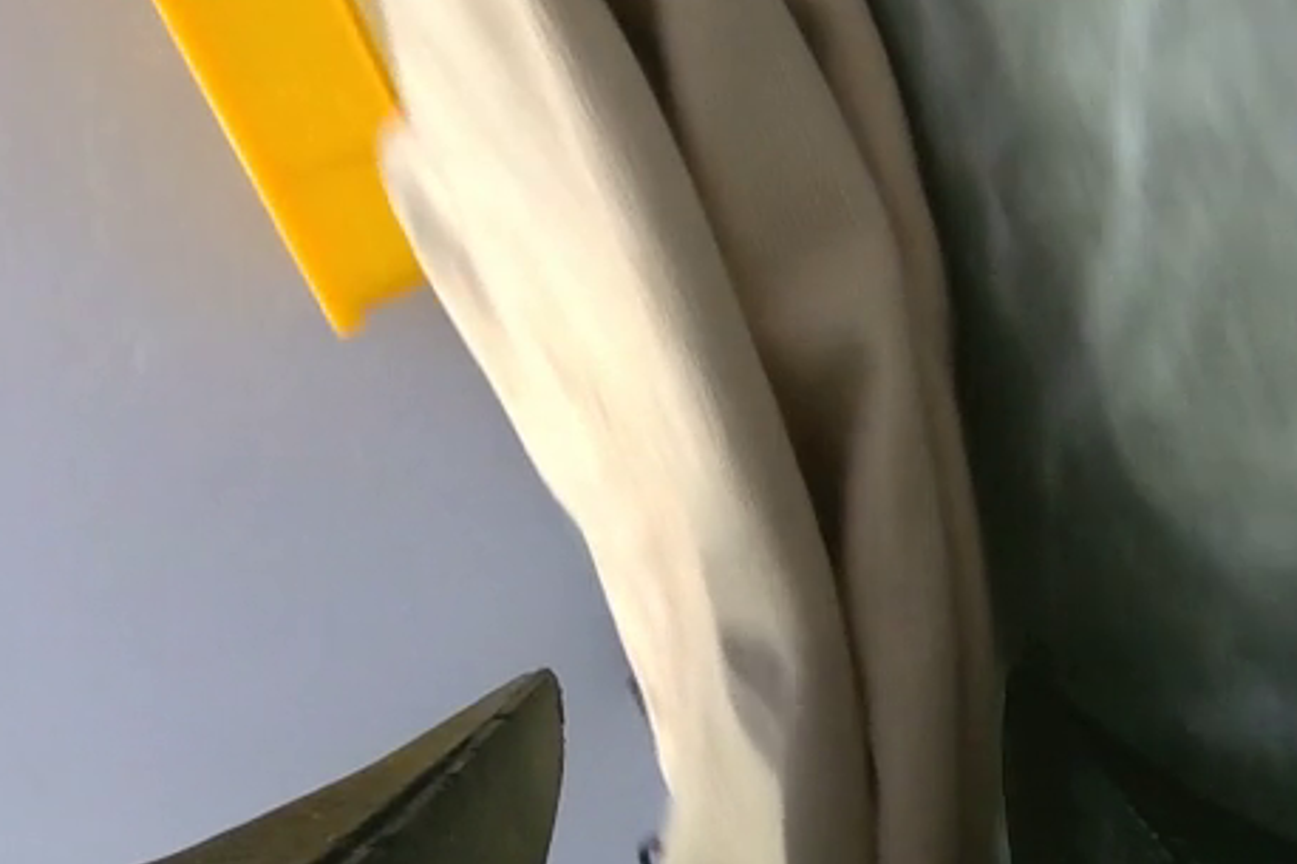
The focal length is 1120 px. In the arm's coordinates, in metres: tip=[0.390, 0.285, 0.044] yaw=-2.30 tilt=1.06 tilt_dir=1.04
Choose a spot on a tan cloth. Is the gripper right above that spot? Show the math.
Tan cloth: at (655, 185)
Spot straight below the gripper: (956, 608)
Error right in the image: about -0.023 m
Error up in the image: about 0.068 m
Image right, in the arm's axes = (cos(yaw), sin(yaw)) = (cos(-2.30), sin(-2.30)) = (-0.666, -0.746)
Image up, in the arm's axes = (-sin(yaw), cos(yaw)) = (0.746, -0.666)
Move = error right * image right + error up * image up = -0.023 * (-0.666, -0.746) + 0.068 * (0.746, -0.666) = (0.066, -0.028) m
New position = tip + move = (0.390, 0.285) + (0.066, -0.028) = (0.456, 0.257) m
Distance to move = sqrt(0.066^2 + (-0.028)^2) = 0.072 m
Lined up (within 0.02 m)? 0.072 >= 0.02, so no
